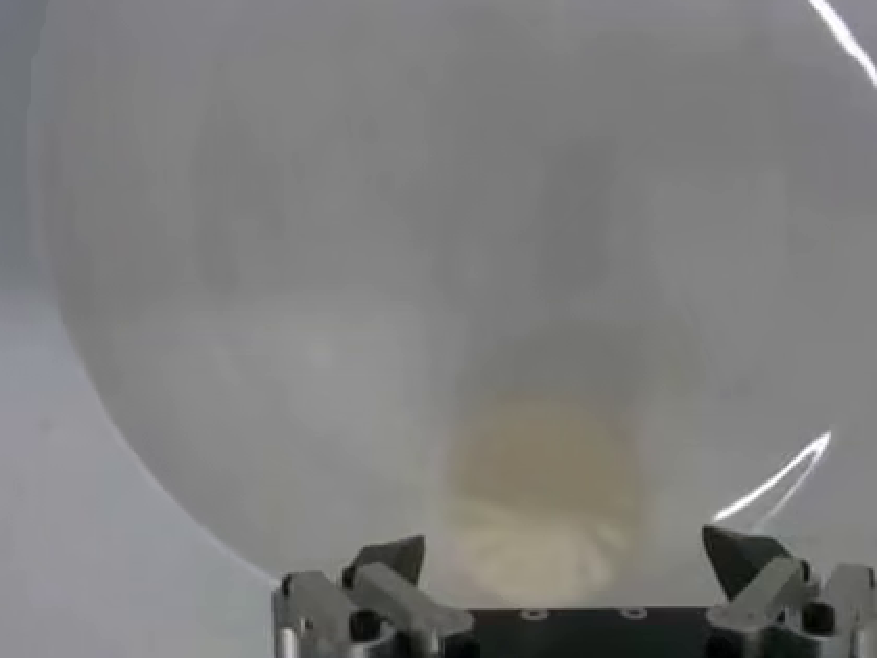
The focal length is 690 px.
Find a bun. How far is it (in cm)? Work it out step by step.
Position in the image: (546, 498)
Edge pixels: (454, 501), (642, 501)
Apparent size = 642 - 454 = 188 px
True size ~ 8.3 cm
Distance = focal length * true size / apparent size = 690 * 8.3 / 188 = 30.5 cm
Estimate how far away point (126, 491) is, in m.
0.251
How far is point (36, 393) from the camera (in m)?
0.237
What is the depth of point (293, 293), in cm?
25.0
